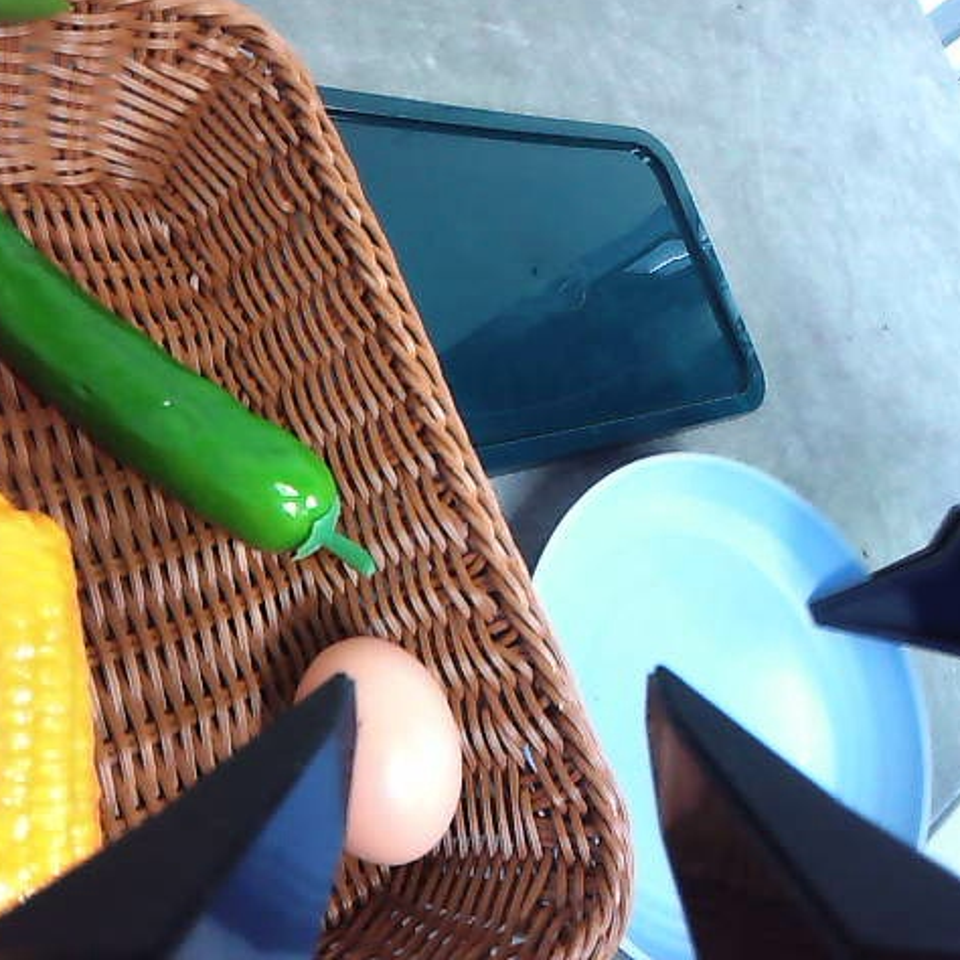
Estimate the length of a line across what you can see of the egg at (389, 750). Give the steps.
Physical size ≈ 5.9 cm
Endpoints: (351, 639), (424, 854)
Size in the image = √((424 − 351)² + (854 − 639)²) = 227 px
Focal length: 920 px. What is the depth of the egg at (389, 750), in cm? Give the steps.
Depth = focal length × physical size ÷ size in the image = 920 × 5.9 ÷ 227 = 23.9 cm
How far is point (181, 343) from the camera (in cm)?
29.3
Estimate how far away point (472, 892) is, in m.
0.26
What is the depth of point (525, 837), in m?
0.27
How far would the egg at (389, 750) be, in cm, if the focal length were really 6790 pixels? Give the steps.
Depth = focal length × physical size ÷ size in the image = 6790 × 5.9 ÷ 227 = 176.5 cm
